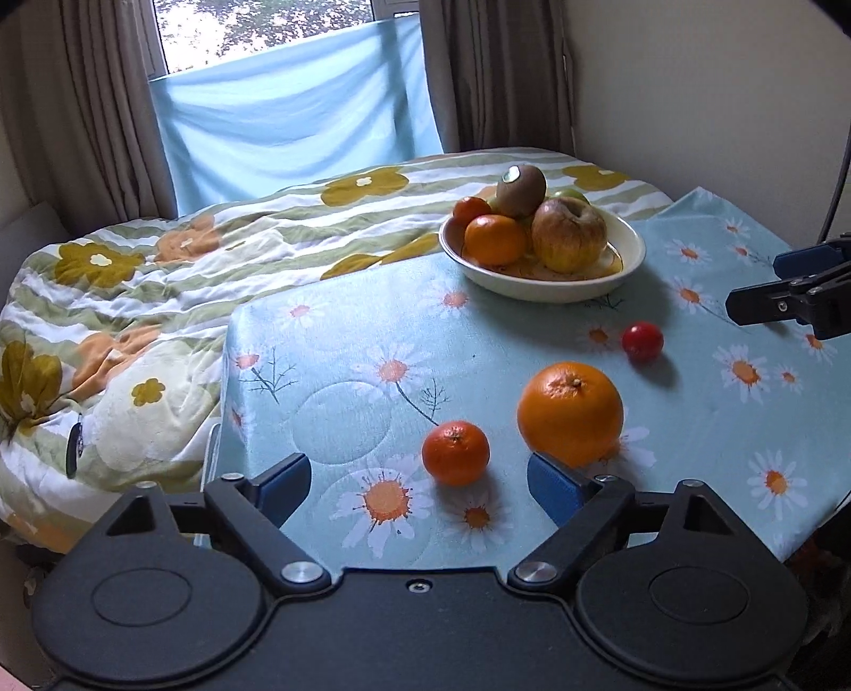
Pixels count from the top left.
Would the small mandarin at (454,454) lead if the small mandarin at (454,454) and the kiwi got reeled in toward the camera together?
Yes.

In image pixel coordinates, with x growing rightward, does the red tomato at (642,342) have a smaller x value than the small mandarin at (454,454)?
No.

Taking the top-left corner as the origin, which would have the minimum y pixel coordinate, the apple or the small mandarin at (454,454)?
The apple.

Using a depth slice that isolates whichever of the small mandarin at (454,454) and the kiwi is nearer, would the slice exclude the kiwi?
Yes.

